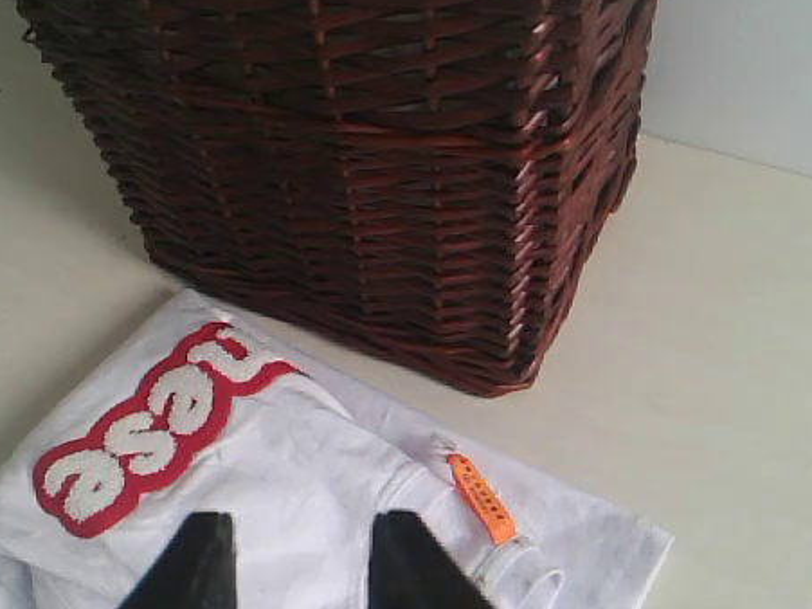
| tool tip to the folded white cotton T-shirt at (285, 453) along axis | 35.2 centimeters. |
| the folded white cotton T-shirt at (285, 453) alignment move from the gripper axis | 0.3 centimeters left and 17.0 centimeters down. |
